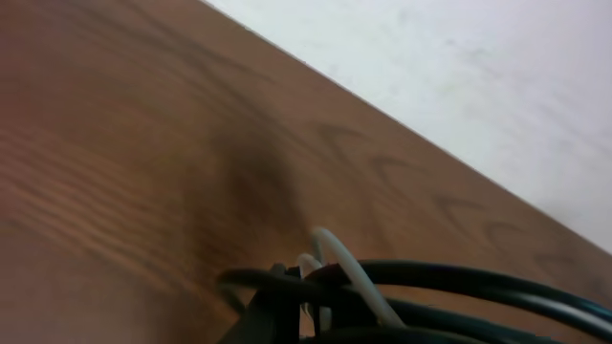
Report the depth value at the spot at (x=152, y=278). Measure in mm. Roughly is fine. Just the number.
260
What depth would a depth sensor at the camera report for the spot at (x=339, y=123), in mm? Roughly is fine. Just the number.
439
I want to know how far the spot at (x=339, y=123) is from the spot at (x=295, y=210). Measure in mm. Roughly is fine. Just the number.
157
